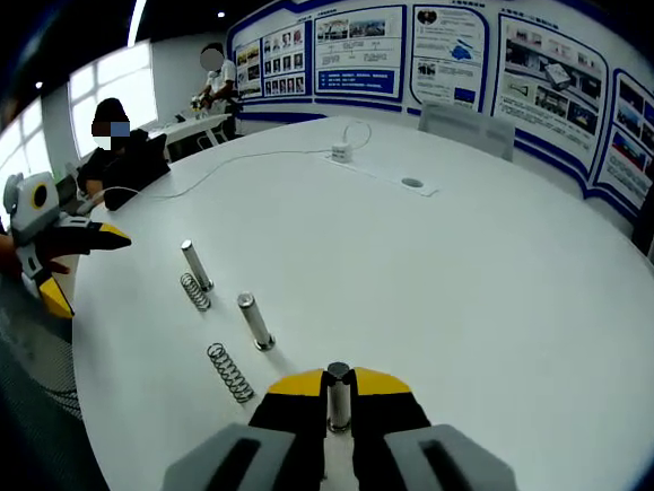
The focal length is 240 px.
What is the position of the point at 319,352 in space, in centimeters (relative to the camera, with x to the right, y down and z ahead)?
(-0.7, 8.3, 17.2)

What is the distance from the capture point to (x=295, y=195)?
14.87 inches

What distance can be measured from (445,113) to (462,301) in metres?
0.926

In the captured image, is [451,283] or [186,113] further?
[186,113]

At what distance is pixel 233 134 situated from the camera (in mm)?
2223

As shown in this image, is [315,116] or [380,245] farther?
[315,116]

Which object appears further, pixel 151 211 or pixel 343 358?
pixel 151 211

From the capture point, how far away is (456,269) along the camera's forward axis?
0.782 feet

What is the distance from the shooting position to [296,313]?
203 mm

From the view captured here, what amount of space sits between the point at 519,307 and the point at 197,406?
12.53 inches

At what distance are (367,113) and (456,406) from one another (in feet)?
8.492

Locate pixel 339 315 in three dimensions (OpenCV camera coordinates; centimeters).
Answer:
(1.0, 6.1, 20.0)

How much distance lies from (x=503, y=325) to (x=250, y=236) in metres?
0.308

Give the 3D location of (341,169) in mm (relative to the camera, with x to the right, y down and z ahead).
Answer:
(29, -154, 467)

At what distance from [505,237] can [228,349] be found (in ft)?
1.255

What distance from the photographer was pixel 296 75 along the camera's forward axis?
2504mm

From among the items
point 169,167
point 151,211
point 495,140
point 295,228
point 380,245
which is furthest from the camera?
point 495,140

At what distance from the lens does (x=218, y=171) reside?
51.2cm

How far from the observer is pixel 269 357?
169 mm

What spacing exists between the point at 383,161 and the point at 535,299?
1.382 feet

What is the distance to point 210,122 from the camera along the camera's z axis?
5.773 feet

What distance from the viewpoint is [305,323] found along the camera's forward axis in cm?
19.5

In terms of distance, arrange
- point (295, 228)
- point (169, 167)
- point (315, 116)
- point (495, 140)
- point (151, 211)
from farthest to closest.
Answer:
point (315, 116) → point (495, 140) → point (169, 167) → point (151, 211) → point (295, 228)
